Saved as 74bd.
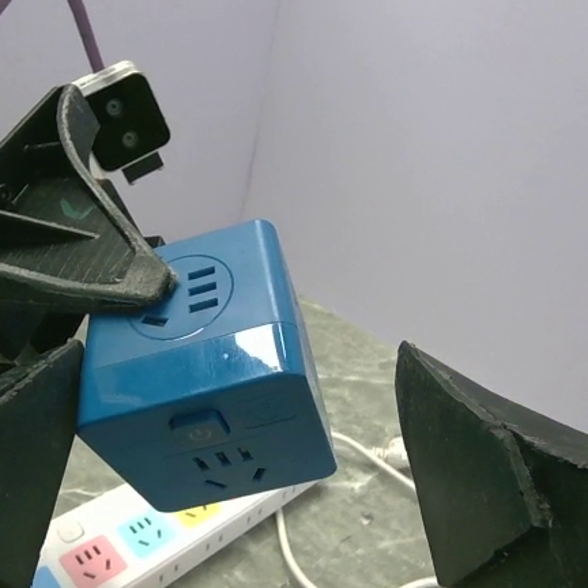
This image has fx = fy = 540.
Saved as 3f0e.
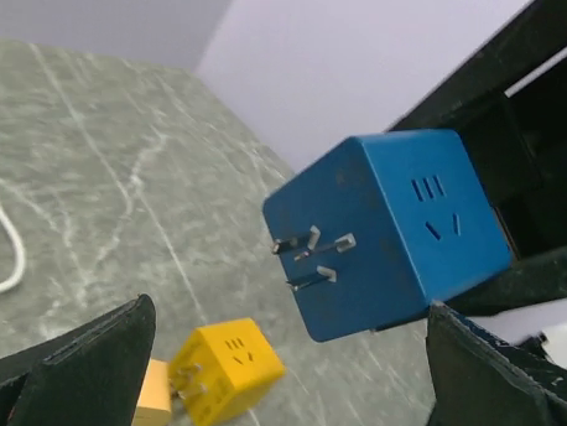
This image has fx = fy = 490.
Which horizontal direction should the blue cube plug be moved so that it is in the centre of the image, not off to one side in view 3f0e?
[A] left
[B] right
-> A
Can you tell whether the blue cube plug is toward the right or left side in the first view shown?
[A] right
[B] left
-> B
